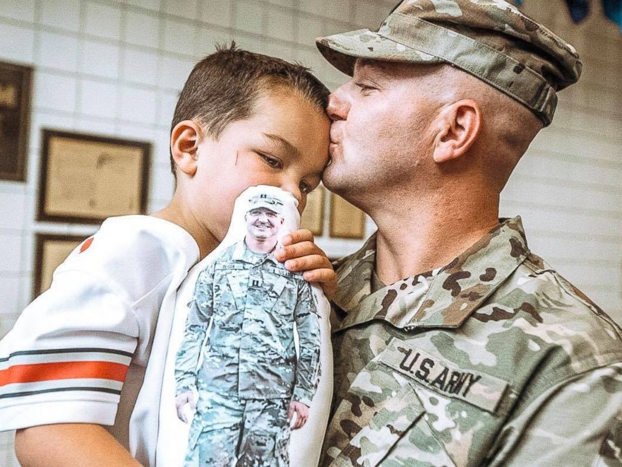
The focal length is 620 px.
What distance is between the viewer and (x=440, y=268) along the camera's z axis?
3.76 ft

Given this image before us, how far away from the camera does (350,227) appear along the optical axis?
2927mm

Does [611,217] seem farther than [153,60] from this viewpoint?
Yes

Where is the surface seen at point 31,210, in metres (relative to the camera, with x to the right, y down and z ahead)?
(-1.01, -0.08, 2.23)

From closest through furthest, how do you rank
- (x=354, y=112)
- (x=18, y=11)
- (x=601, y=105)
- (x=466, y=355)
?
(x=466, y=355), (x=354, y=112), (x=18, y=11), (x=601, y=105)

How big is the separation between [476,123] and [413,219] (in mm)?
220

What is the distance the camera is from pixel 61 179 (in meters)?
2.28

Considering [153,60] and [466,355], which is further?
[153,60]

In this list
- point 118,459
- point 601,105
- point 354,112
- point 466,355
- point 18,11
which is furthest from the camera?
point 601,105

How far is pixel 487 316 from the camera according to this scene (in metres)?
1.01

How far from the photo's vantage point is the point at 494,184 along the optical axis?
1261mm

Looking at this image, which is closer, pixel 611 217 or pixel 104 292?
pixel 104 292

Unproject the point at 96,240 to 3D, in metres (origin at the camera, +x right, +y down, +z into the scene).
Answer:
(-0.31, 0.01, 0.90)

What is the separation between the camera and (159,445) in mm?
823

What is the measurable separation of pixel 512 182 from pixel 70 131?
2.30m

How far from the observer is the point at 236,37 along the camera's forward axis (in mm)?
2617

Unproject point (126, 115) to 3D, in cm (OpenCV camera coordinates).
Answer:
(-71, -46, 240)

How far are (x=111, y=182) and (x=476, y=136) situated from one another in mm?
1613

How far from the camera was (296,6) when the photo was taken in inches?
109

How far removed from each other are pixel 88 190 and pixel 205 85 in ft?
4.49

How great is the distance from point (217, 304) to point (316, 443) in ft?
0.77

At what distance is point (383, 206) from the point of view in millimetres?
1258

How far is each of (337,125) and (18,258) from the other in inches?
60.0
